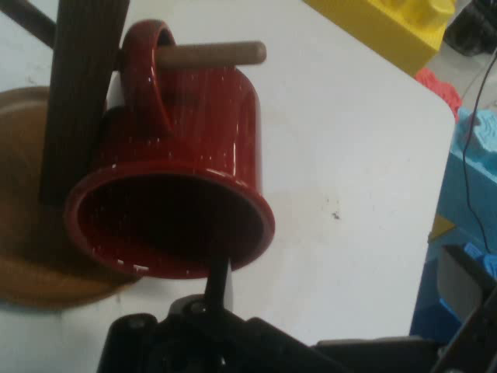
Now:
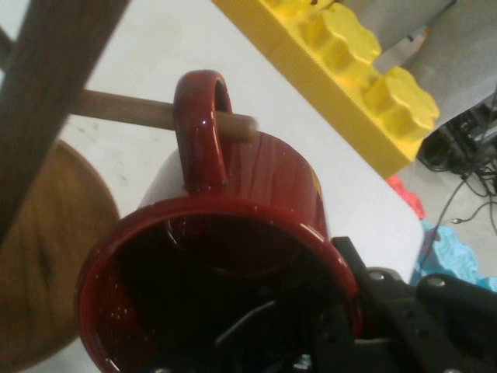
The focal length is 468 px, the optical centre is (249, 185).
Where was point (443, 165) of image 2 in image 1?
[476, 48]
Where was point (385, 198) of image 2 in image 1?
[412, 92]
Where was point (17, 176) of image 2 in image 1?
[81, 134]
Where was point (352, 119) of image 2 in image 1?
[369, 20]
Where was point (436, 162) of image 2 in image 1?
[469, 46]
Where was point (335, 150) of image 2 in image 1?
[355, 55]
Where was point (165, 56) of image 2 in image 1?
out of view
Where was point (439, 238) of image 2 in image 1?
[478, 123]
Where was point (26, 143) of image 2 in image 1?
[82, 104]
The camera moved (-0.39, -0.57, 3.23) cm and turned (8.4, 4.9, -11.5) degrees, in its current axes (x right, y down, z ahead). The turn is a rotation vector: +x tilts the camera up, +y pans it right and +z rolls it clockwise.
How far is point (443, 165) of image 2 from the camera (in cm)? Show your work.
Same point in image 1: (476, 48)
Lens distortion: small
Corrected for the turn = (476, 48) rotated by (-8.4, -4.9, 11.5) degrees = (438, 164)
Parallax in x = 438 - 443 = -5 px, too small to triangulate
Depth by eye ≈ 170.7 cm
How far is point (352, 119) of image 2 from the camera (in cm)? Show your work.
Same point in image 1: (369, 20)
Lens distortion: small
Corrected for the turn = (369, 20) rotated by (-8.4, -4.9, 11.5) degrees = (346, 117)
Parallax in x = 346 - 352 = -6 px, too small to triangulate
Depth by eye ≈ 77.0 cm
